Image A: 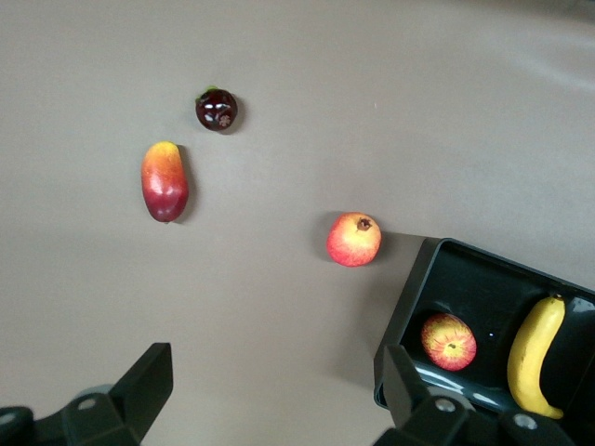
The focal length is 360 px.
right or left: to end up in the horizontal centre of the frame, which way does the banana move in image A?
left
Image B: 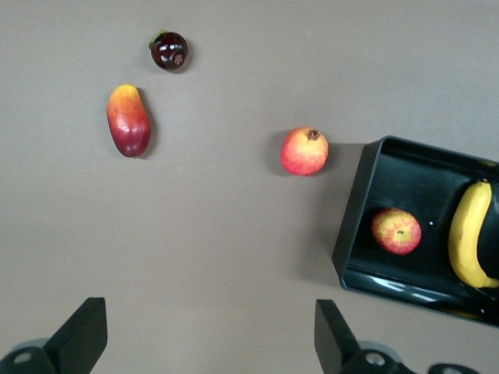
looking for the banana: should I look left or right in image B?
right
